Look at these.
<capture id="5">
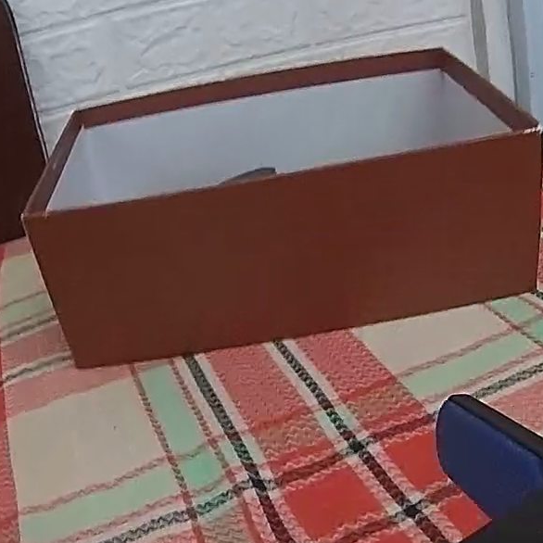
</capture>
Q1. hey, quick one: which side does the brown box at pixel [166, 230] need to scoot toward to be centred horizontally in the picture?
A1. right

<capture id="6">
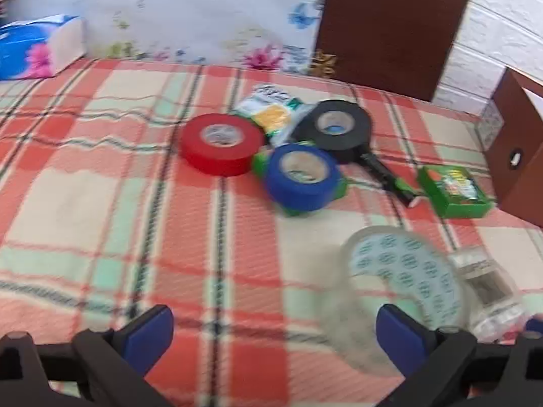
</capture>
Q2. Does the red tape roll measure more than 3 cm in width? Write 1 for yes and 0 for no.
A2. 1

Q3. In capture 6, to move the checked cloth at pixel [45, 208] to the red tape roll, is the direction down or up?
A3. up

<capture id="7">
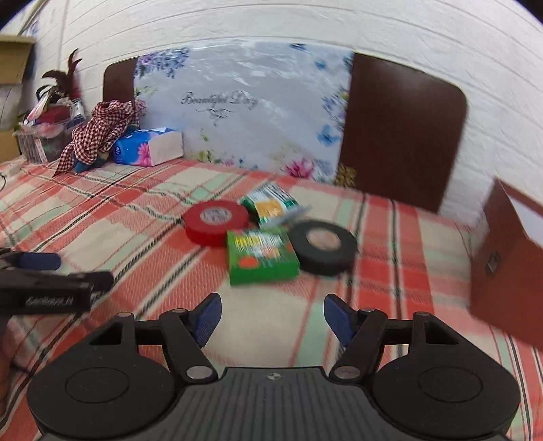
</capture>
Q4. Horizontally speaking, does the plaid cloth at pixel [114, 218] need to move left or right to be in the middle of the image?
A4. right

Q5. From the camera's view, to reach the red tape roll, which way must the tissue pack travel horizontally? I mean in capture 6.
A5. right

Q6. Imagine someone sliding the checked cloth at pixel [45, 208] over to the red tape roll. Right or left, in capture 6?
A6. right

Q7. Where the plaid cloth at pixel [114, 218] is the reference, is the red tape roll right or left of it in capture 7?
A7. right

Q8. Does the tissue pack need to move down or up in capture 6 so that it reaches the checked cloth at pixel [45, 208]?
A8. down

